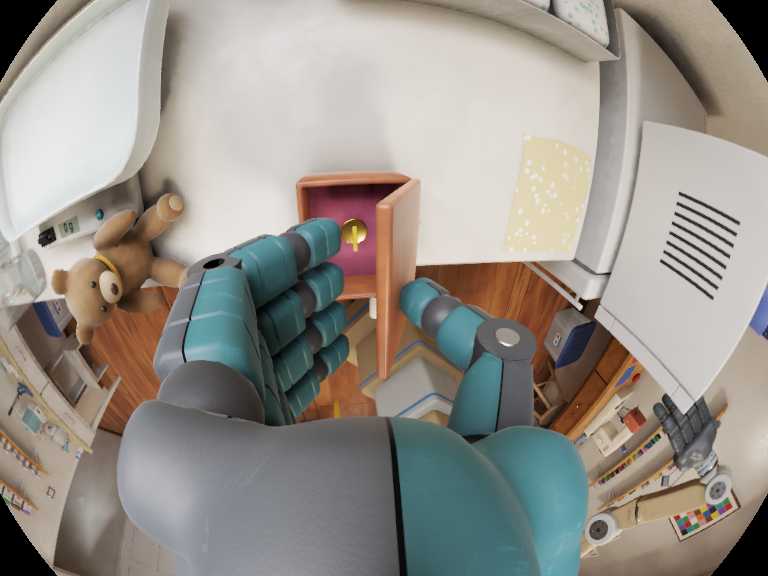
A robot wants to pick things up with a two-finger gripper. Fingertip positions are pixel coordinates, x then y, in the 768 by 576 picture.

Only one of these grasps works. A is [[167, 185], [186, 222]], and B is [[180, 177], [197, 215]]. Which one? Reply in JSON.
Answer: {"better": "A", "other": "slips"}

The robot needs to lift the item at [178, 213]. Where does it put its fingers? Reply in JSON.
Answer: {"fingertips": [[158, 189], [195, 218]]}

